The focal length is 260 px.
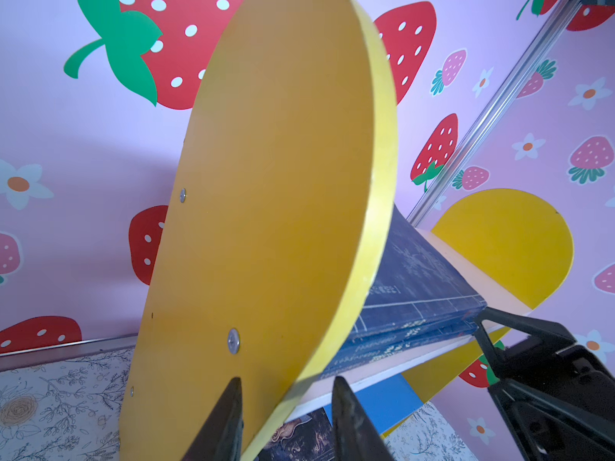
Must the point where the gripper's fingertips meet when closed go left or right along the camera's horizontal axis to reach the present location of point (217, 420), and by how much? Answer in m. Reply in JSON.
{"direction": "left", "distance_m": 0.017}

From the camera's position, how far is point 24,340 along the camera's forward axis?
387 millimetres

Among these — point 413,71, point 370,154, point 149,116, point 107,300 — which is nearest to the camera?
point 370,154

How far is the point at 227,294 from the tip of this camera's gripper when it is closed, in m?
0.054

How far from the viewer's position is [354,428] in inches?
2.72

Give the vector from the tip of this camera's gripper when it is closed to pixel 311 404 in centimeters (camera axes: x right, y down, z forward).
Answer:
(0.9, 1.6, 1.8)

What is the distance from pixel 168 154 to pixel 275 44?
0.318 meters

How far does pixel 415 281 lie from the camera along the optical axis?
174 mm

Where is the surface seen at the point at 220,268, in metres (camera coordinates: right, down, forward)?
(-0.048, 0.020, 0.136)

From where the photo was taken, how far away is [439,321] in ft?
0.565

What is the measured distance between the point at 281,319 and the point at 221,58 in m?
0.156

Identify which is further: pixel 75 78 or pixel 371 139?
pixel 75 78

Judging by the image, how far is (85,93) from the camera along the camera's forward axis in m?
0.285

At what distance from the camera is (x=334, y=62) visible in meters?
0.089

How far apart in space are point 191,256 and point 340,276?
13.3 centimetres

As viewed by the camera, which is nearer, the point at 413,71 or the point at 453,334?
the point at 453,334

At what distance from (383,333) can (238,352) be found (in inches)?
2.93

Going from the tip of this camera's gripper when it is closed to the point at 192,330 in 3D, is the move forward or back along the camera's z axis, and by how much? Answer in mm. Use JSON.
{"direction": "forward", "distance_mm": 67}

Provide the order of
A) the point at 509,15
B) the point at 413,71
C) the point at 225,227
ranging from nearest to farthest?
the point at 225,227 → the point at 413,71 → the point at 509,15

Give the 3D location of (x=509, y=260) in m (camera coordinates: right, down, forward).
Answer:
(0.336, 0.048, 0.454)

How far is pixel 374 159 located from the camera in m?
0.073

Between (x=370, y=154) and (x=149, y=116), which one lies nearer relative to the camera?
(x=370, y=154)

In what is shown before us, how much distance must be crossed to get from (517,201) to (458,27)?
1.120 ft

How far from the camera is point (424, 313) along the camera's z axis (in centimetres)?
15.5

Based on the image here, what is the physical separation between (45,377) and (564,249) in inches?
32.22

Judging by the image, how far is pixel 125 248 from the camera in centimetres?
40.7

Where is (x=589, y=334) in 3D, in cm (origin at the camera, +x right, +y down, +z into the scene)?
(61.6, 21.3, 60.2)
